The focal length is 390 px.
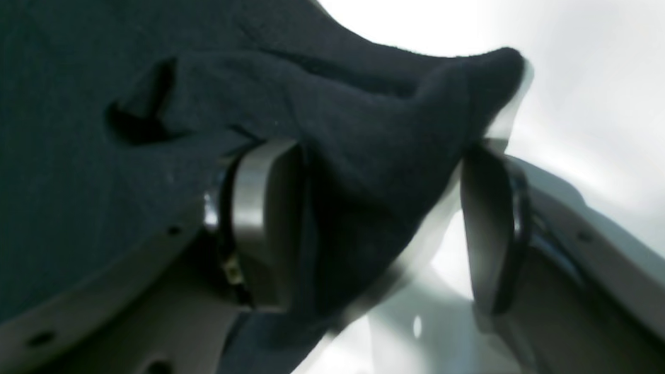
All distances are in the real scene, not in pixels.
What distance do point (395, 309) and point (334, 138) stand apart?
58 mm

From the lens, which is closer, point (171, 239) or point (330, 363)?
point (171, 239)

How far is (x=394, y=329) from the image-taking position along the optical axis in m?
0.125

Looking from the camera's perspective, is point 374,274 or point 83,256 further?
point 83,256

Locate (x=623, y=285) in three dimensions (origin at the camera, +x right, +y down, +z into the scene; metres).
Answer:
(0.046, 0.016, 0.056)

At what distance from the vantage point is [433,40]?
4.63 inches

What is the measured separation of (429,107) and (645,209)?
59 mm

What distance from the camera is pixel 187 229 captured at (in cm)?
8.4

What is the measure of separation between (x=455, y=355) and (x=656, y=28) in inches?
4.02

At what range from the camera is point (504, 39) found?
4.16 inches

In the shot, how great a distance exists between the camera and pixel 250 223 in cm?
8.4

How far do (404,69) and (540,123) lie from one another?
4.1cm

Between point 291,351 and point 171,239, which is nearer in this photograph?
point 171,239

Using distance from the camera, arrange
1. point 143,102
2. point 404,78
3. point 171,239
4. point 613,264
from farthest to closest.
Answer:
point 143,102, point 404,78, point 171,239, point 613,264

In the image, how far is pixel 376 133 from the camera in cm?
10.8

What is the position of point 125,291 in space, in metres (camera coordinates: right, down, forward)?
(-0.034, 0.017, 0.067)

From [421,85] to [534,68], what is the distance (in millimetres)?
31

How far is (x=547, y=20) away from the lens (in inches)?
3.89

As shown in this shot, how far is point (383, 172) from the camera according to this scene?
10.7 centimetres

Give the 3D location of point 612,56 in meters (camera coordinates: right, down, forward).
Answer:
(0.069, -0.032, 0.090)

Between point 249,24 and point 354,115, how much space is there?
0.059 m

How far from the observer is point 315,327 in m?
0.130

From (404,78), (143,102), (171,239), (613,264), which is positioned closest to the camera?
(613,264)
